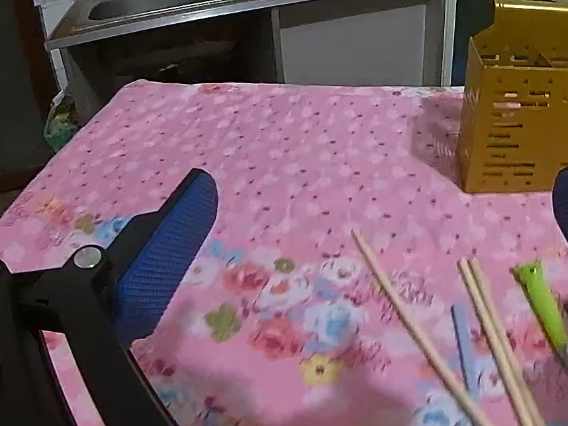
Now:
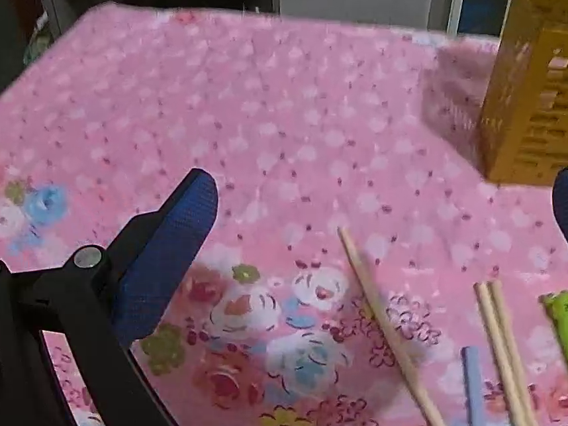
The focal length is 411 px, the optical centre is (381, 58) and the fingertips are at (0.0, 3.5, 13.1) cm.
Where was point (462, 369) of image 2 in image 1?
[452, 320]
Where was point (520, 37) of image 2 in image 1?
[475, 79]
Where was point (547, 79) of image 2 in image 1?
[496, 107]
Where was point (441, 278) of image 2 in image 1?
[431, 259]
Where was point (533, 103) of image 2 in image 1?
[487, 126]
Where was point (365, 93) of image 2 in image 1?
[365, 138]
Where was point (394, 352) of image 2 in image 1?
[400, 310]
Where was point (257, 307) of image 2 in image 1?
[294, 287]
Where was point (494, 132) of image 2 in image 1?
[466, 155]
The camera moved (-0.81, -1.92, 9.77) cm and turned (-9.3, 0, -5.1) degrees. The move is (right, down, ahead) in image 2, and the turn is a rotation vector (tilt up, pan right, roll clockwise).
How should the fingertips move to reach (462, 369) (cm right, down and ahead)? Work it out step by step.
Match in image 1: (452, 320)
Lens distortion: too large to triangulate
Depth by eye ≈ 16.5 cm
Right of the camera ≈ 4.2 cm
Down from the camera ≈ 16.2 cm
Offset = (right, down, depth) − fingertips = (4.2, 16.2, 16.5) − (0.0, 3.5, 13.1) = (4.2, 12.7, 3.4) cm
Between the fingers? no
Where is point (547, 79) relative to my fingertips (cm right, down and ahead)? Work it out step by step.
Match in image 1: (496, 107)
Lens distortion: too large to triangulate
Depth by eye ≈ 23.7 cm
Right of the camera ≈ 10.1 cm
Down from the camera ≈ 1.3 cm
Offset = (right, down, depth) − fingertips = (10.1, 1.3, 23.7) − (0.0, 3.5, 13.1) = (10.1, -2.2, 10.6) cm
Between the fingers? no
